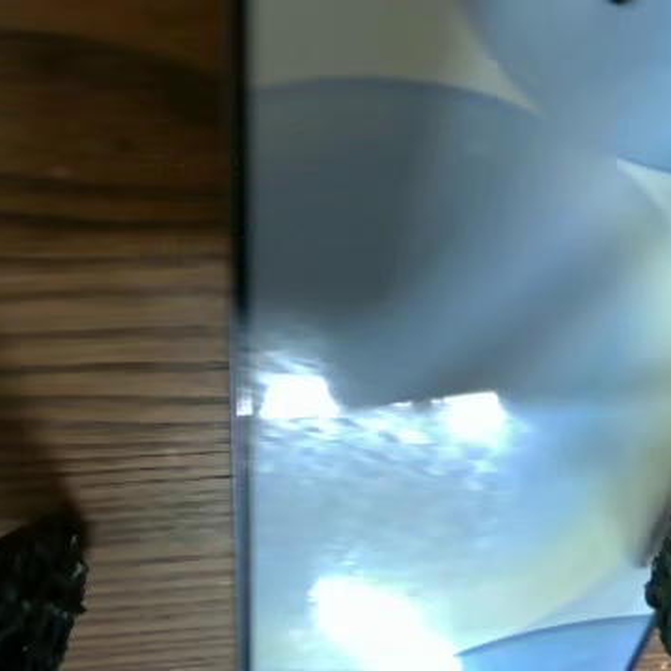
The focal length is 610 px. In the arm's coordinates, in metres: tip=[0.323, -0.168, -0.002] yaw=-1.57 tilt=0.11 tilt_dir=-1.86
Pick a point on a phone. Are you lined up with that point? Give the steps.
Phone: pixel (558, 178)
Where the gripper would land: (372, 537)
Gap right in the image ≈ 0.021 m
Gap up in the image ≈ 0.058 m
Image right, in the arm's axes = (cos(yaw), sin(yaw)) = (cos(-1.57), sin(-1.57)) = (0.001, -1.000)
Image up, in the arm's axes = (-sin(yaw), cos(yaw)) = (1.000, 0.001)
Move = gap right · image right + gap up · image up = 0.021 · (0.001, -1.000) + 0.058 · (1.000, 0.001) = (0.058, -0.021) m
New position = tip + move = (0.323, -0.168) + (0.058, -0.021) = (0.381, -0.189) m
Length of the move = √(0.058² + (-0.021)²) = 0.062 m
Lined up (within 0.02 m)? 0.062 ≥ 0.02, so no
